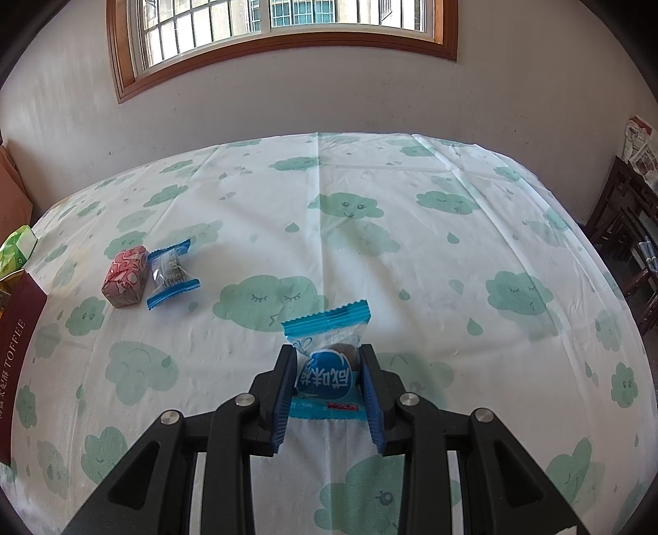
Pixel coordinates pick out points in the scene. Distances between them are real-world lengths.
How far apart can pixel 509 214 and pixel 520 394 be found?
20.5 centimetres

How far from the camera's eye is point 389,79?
73.5 cm

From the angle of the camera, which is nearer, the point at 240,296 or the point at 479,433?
the point at 479,433

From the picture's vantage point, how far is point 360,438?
10.2 cm

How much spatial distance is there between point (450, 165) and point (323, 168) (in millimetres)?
179

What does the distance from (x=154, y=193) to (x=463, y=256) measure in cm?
38.2

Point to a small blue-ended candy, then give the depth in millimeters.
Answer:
[172, 274], 153 millimeters

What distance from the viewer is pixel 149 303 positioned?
0.466 feet

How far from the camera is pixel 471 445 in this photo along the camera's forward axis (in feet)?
0.180

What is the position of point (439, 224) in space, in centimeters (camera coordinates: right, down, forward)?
(10.2, -5.3, 20.4)

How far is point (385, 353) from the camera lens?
13.0 centimetres

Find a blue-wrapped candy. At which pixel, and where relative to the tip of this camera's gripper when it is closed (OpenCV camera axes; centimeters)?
(327, 362), offset (0.0, -0.5, -3.1)

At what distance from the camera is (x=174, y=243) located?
0.201 m

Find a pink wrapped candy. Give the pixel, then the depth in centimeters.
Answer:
[126,277], 14.6 centimeters

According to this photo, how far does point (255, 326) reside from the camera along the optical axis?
5.69 inches

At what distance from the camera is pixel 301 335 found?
0.114 meters

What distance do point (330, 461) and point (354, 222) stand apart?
0.174 metres

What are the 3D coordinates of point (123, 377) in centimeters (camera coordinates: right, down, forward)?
(-13.1, 6.1, 11.8)

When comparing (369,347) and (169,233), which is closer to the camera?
(369,347)

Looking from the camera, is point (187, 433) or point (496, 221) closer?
point (187, 433)
